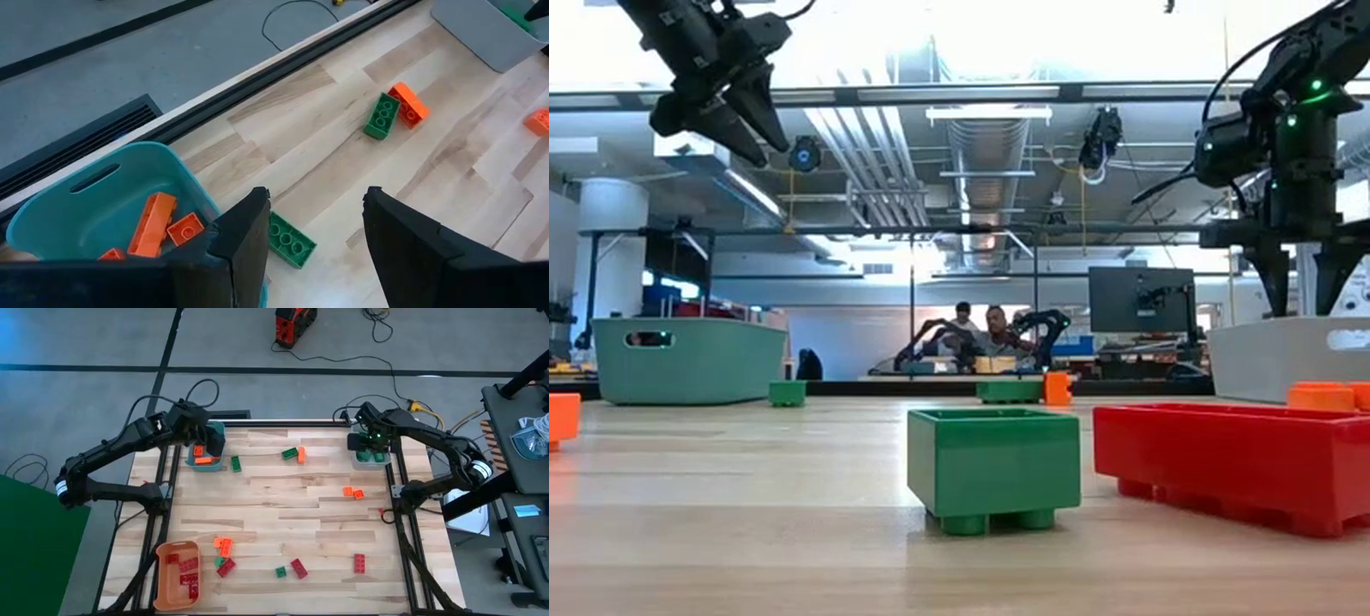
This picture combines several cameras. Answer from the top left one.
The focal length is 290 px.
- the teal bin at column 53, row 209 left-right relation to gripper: left
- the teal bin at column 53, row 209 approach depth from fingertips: 13.4 cm
